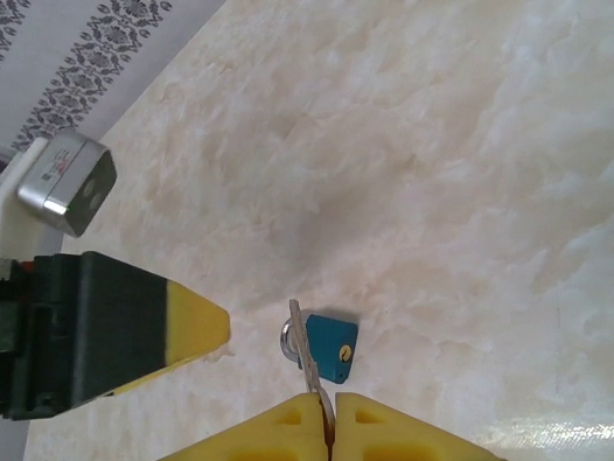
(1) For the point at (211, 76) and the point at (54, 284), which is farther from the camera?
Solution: The point at (211, 76)
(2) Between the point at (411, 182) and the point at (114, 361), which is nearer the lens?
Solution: The point at (114, 361)
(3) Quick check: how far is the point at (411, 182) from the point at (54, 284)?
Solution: ~20.1 cm
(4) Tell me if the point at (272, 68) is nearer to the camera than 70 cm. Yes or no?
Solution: Yes
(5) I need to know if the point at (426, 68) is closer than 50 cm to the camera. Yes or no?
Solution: Yes
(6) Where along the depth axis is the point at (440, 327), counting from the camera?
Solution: ~24.4 cm
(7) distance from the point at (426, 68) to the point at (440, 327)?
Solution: ~17.0 cm
